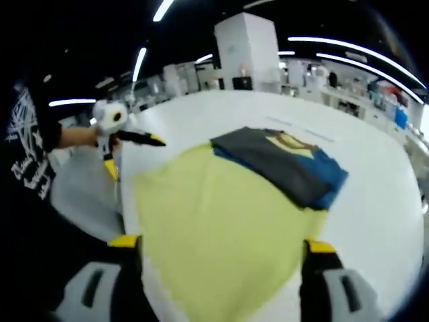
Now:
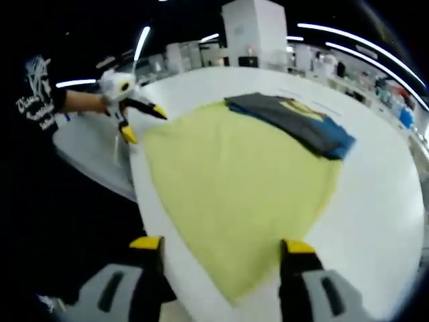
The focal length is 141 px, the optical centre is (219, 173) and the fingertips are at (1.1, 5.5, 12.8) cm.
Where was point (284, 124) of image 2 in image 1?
[268, 171]
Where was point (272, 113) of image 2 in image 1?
[257, 157]
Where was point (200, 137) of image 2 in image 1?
[182, 192]
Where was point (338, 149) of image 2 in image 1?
[327, 194]
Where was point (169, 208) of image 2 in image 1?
[155, 264]
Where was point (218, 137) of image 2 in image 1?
[199, 192]
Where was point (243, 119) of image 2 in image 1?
[227, 166]
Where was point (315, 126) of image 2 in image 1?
[303, 167]
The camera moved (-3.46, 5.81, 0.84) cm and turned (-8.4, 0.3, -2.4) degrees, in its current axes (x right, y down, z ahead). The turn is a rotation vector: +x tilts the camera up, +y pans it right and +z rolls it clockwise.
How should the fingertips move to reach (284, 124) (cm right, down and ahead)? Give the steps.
In image 1: (268, 171)
Lens distortion: too large to triangulate
Depth ≈ 24.7 cm
Right of the camera ≈ 12.8 cm
Down from the camera ≈ -9.7 cm
From the fingertips = (right, down, depth) - fingertips = (12.8, -9.7, 24.7) - (1.1, 5.5, 12.8) = (11.7, -15.2, 11.9) cm
Would the fingertips close on that exact spot? no
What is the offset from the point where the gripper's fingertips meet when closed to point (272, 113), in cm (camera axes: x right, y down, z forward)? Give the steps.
In image 1: (257, 157)
Lens distortion: too large to triangulate
Depth ≈ 28.1 cm
Right of the camera ≈ 11.8 cm
Down from the camera ≈ -13.4 cm
From the fingertips = (right, down, depth) - fingertips = (11.8, -13.4, 28.1) - (1.1, 5.5, 12.8) = (10.7, -18.9, 15.3) cm
Would the fingertips close on that exact spot? no
